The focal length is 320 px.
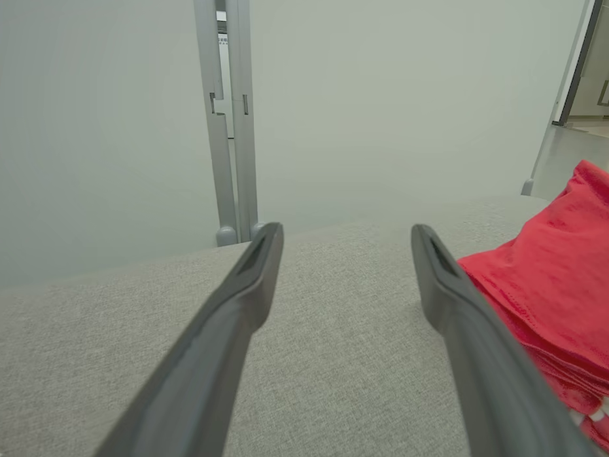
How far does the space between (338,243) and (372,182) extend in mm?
434

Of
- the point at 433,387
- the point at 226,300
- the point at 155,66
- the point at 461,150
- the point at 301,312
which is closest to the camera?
the point at 226,300

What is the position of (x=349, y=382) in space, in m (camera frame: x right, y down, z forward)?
(0.031, 0.102, 0.213)

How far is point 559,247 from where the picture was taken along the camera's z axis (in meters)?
0.236

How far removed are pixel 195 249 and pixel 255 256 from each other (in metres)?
0.638

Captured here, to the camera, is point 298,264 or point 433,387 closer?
point 433,387

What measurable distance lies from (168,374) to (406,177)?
2.688 feet

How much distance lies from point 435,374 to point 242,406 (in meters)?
0.129

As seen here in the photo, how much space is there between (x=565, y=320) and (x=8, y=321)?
0.425 meters

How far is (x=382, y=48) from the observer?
63.2 centimetres

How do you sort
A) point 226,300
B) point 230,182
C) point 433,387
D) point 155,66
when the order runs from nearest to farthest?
point 226,300
point 433,387
point 155,66
point 230,182

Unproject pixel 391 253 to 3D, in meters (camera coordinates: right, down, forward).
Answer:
(0.100, 0.027, 0.356)

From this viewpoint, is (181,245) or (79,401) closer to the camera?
(79,401)

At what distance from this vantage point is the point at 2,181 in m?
0.520

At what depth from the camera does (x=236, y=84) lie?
57.1 cm

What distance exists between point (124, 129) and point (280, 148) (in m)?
0.272

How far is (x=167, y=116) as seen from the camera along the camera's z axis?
0.562 meters

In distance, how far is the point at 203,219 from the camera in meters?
0.669

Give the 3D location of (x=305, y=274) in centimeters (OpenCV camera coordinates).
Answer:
(0.3, 4.5, 32.1)

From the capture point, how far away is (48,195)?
0.553m

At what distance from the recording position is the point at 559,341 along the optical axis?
0.187 meters

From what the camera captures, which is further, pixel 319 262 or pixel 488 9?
pixel 488 9

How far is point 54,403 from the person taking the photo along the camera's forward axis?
0.206 m
